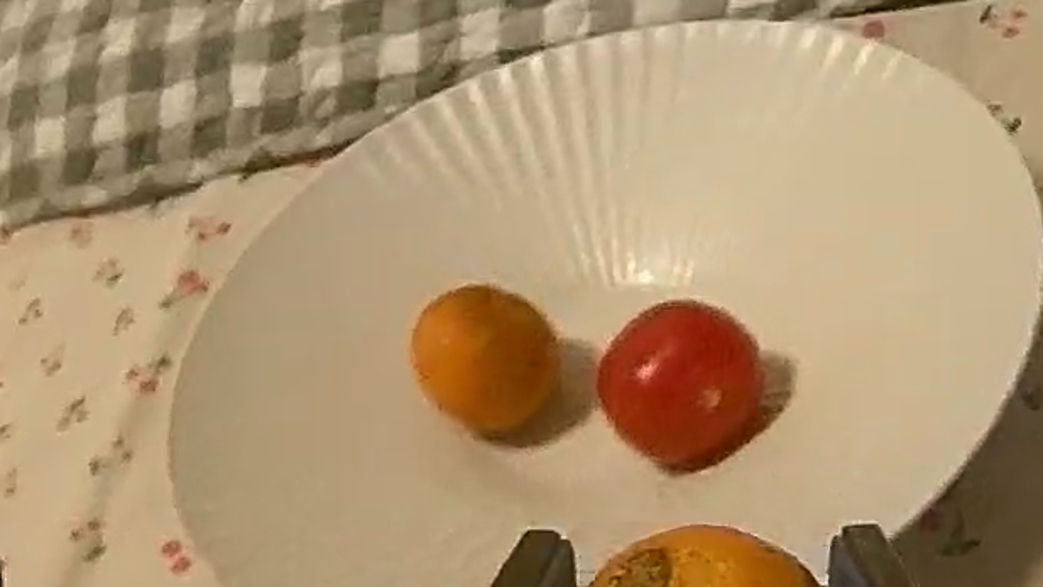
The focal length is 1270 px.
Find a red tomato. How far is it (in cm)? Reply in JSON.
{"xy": [680, 379], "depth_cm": 27.6}
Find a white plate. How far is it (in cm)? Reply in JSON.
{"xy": [802, 180], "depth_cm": 32.8}
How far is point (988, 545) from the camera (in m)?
0.257
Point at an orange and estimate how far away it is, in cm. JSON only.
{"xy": [482, 349], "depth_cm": 29.7}
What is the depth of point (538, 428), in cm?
31.1
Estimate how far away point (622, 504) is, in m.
0.283
